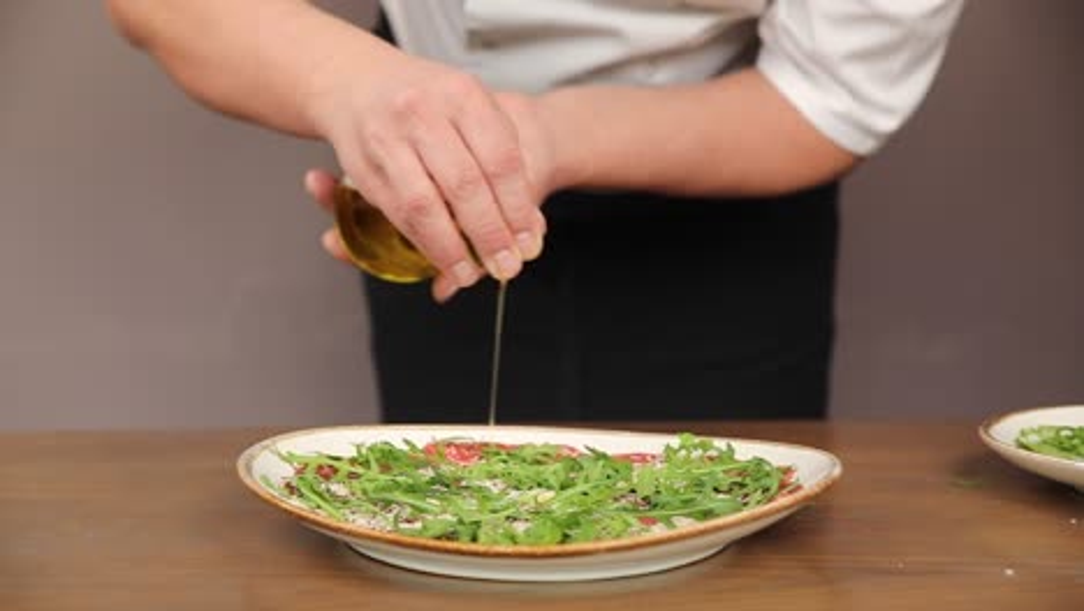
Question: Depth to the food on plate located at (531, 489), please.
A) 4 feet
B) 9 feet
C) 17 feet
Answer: A

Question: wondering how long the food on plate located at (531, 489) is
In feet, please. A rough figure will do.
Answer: 1 foot

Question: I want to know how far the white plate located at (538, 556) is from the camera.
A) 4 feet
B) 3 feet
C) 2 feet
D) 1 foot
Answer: A

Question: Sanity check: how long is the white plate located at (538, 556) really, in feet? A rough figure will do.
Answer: 1 foot

